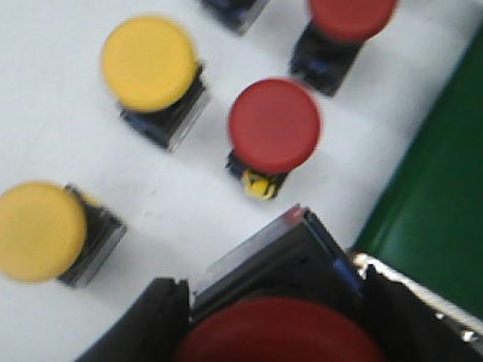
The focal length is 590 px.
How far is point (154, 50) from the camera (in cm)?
24.2
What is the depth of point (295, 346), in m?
0.093
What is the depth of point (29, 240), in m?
0.229
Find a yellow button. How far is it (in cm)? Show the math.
Location: (36, 222)
Edges: (34, 182), (34, 281)
Size in the image = 281 - 182 = 99 px
True size ≈ 3.8 cm
Distance from the camera = focal length · true size / size in the image = 590 · 3.8 / 99 = 22.6 cm
